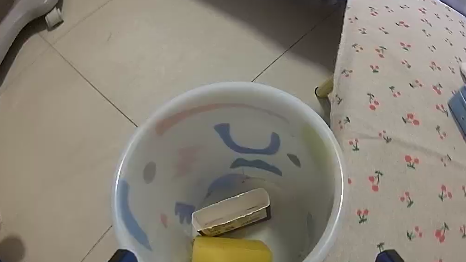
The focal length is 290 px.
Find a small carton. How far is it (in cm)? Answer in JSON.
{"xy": [233, 212], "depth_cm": 32.1}
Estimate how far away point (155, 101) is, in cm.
58.1
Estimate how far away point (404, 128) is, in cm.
23.4
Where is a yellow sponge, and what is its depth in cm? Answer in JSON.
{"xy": [230, 257], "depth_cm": 30.1}
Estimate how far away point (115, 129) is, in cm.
55.1
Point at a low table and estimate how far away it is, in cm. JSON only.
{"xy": [406, 159], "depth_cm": 22.2}
